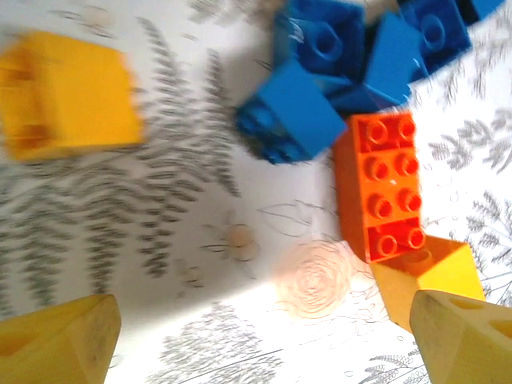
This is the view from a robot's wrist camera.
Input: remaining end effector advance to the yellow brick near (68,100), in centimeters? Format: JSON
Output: {"value_cm": 2.0}
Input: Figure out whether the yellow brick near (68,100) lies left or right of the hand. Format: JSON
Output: {"value": "left"}
